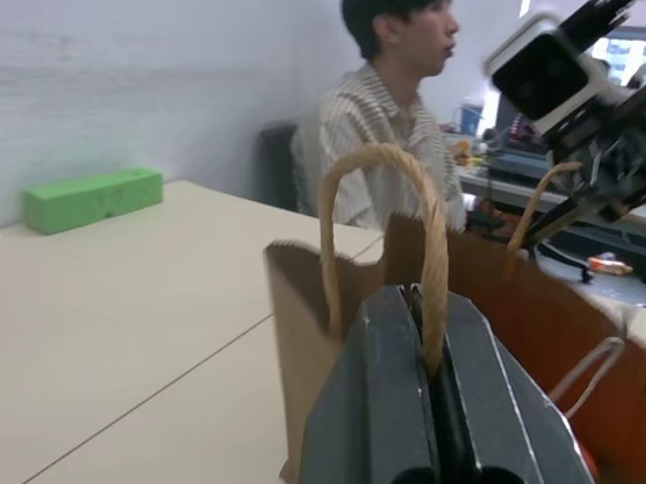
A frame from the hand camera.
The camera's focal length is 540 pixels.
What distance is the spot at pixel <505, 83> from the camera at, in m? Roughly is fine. ~0.29 meters.
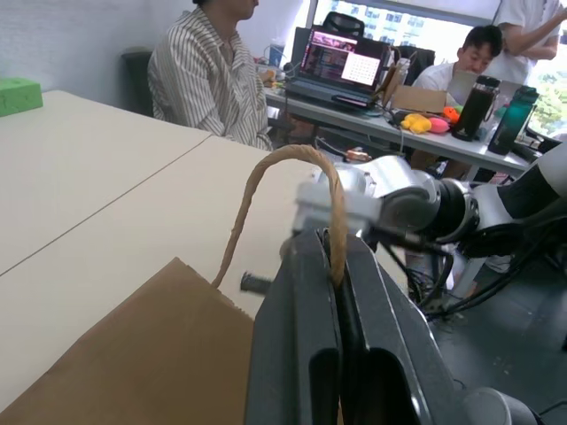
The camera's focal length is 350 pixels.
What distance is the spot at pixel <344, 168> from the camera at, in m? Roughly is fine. ~0.31 meters.
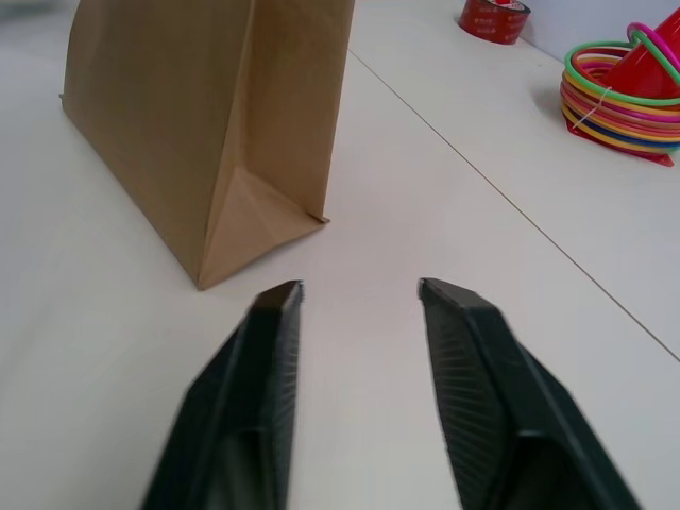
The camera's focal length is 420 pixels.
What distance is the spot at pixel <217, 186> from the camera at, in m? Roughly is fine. ~0.20 meters.
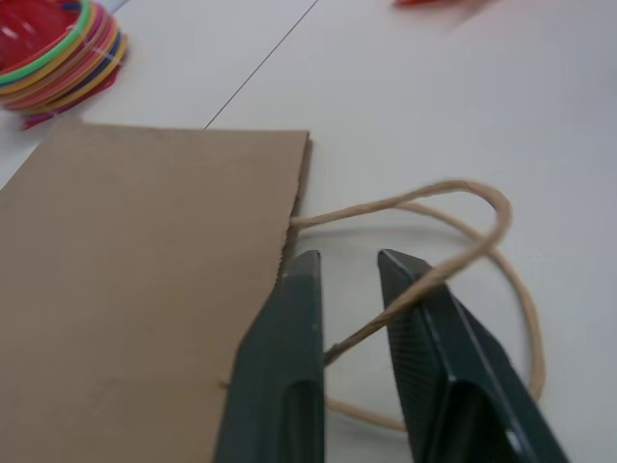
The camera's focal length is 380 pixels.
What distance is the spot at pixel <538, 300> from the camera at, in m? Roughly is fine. ~0.13 meters.
